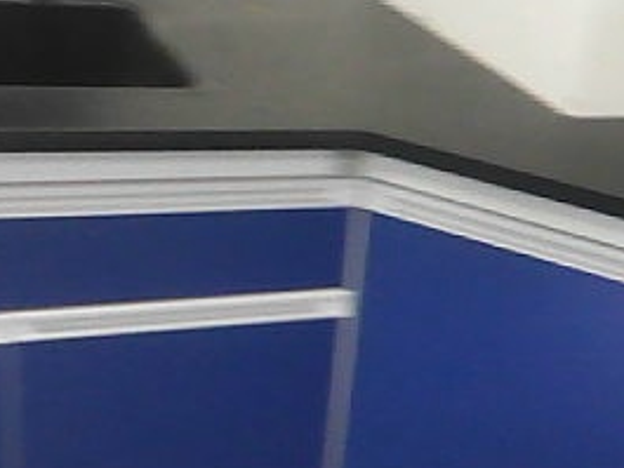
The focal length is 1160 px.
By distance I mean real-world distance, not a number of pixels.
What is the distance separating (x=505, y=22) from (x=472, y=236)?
0.422m

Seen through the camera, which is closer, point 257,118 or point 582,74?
point 257,118

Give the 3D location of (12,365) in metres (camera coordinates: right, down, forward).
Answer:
(-0.313, 0.141, 1.253)

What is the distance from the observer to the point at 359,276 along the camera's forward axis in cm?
135.0

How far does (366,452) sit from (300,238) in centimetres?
29.8

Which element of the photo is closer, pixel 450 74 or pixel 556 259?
pixel 556 259

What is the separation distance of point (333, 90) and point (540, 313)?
1.250 ft

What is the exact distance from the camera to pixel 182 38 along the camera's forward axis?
1.554m

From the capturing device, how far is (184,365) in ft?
4.346

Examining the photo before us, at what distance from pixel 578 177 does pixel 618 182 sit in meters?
0.042

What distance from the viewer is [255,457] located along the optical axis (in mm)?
1405

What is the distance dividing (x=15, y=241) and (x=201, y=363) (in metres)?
0.255

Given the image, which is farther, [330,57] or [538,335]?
[330,57]

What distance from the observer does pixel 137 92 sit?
1.321 metres

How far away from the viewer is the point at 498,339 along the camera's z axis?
1.285 meters

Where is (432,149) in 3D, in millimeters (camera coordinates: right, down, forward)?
(131, -91, 1250)

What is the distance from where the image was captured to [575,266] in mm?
1212

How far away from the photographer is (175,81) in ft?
4.771

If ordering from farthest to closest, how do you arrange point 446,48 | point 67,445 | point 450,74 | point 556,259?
point 446,48
point 450,74
point 67,445
point 556,259

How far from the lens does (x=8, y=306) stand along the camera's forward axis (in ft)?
4.044

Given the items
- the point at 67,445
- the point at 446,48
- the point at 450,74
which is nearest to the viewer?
the point at 67,445

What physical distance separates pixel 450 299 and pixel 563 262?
146 mm

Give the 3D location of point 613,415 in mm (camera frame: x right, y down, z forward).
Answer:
(330, 199, 1242)
